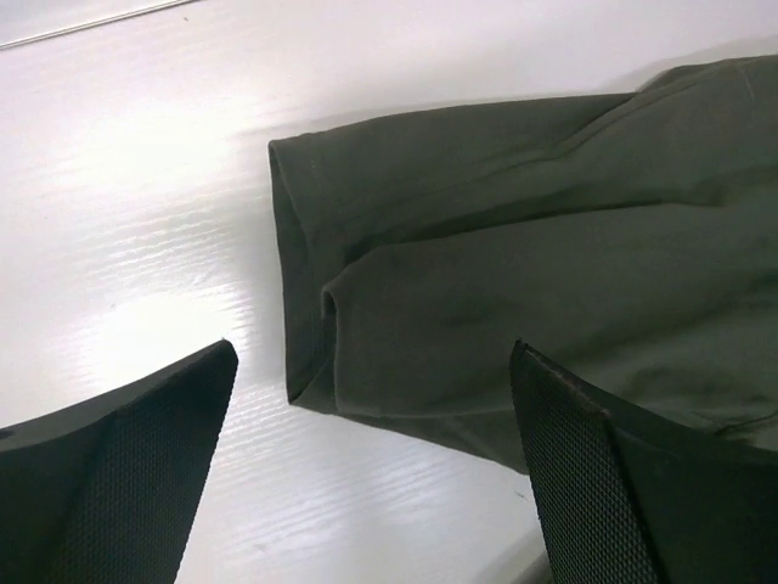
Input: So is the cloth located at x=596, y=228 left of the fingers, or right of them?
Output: right
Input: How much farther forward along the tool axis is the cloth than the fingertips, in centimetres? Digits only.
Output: 9.3
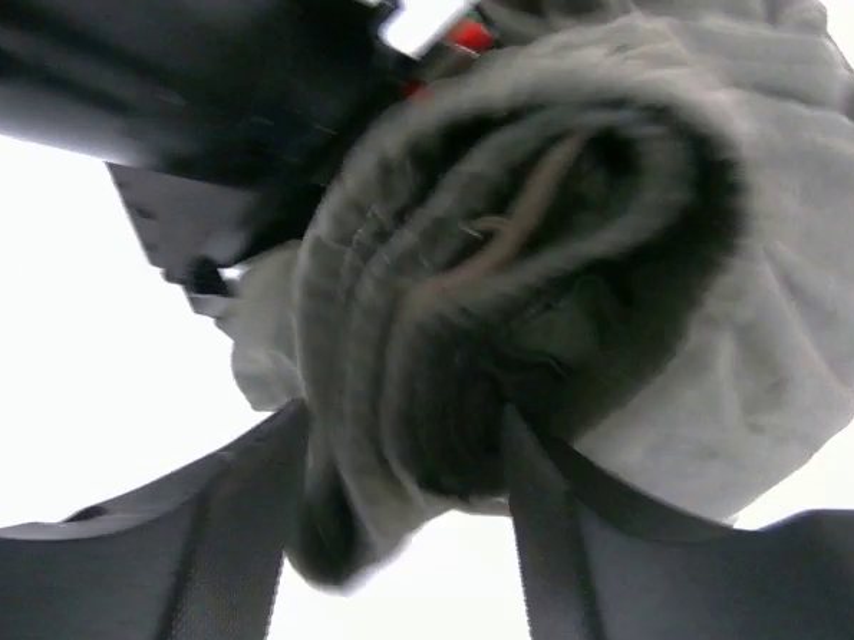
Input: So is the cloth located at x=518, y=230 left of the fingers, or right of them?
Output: right
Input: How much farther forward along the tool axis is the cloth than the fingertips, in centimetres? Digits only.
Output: 2.0
